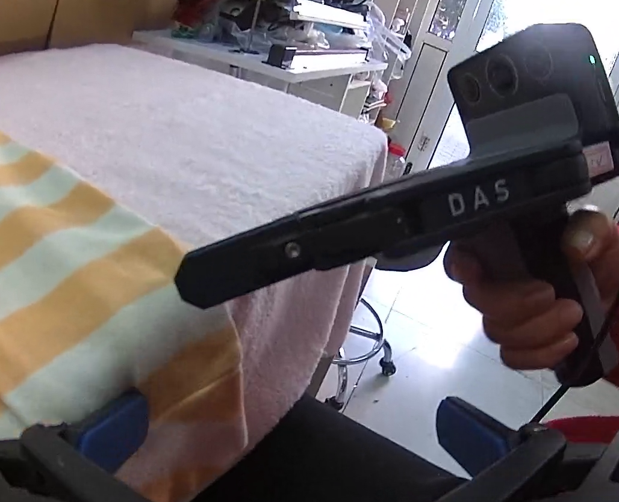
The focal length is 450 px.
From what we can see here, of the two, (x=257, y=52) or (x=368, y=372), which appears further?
(x=368, y=372)

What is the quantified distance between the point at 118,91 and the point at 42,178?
0.698 ft

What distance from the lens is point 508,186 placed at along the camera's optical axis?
119mm

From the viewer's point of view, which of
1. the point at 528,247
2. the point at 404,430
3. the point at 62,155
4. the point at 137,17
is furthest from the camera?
the point at 404,430

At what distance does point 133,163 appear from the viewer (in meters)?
0.24

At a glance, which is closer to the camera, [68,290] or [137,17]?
[68,290]

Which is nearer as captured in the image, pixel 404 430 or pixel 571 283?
pixel 571 283

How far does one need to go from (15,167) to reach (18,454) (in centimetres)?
16.0

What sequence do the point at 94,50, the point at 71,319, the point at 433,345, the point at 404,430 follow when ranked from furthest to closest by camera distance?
the point at 433,345 > the point at 404,430 > the point at 94,50 > the point at 71,319

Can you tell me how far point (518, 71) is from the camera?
0.538 ft

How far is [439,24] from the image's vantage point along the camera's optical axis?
7.047 feet

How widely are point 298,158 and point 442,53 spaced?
7.178ft

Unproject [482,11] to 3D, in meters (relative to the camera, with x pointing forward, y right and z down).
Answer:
(2.031, 0.921, -1.299)

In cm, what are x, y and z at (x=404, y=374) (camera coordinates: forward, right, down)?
(123.9, 27.5, 35.4)

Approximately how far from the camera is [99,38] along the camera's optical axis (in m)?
0.56

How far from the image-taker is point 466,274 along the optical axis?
179 mm

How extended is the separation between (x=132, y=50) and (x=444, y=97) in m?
2.01

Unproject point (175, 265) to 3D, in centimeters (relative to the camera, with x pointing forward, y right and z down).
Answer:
(16.4, -5.0, 0.5)

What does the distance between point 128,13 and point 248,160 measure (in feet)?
1.63

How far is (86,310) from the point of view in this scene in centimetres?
13.1

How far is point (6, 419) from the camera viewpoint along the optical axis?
9.5 centimetres

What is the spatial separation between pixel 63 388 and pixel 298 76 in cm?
56.7

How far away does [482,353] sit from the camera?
1.44m
